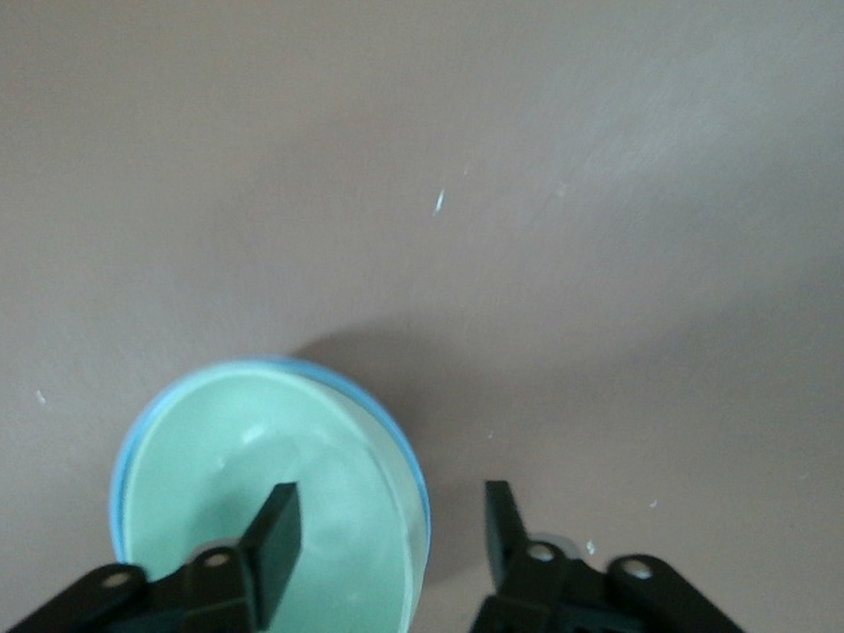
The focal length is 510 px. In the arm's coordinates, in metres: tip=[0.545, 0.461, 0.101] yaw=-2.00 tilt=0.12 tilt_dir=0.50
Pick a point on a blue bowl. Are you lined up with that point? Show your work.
Blue bowl: pixel (396, 429)
Spot straight below the gripper: (401, 477)
Error right in the picture ≈ -0.006 m
Error up in the picture ≈ 0.009 m
Picture right, in the arm's axes = (cos(yaw), sin(yaw)) = (cos(-2.00), sin(-2.00)) = (-0.416, -0.909)
Picture up, in the arm's axes = (-sin(yaw), cos(yaw)) = (0.909, -0.416)
Move = error right × picture right + error up × picture up = -0.006 × (-0.416, -0.909) + 0.009 × (0.909, -0.416) = (0.011, 0.002) m
New position = tip + move = (0.545, 0.461) + (0.011, 0.002) = (0.556, 0.463) m
Distance to move = √(0.011² + 0.002²) = 0.011 m
Lined up (within 0.02 m)? 0.011 < 0.02, so yes
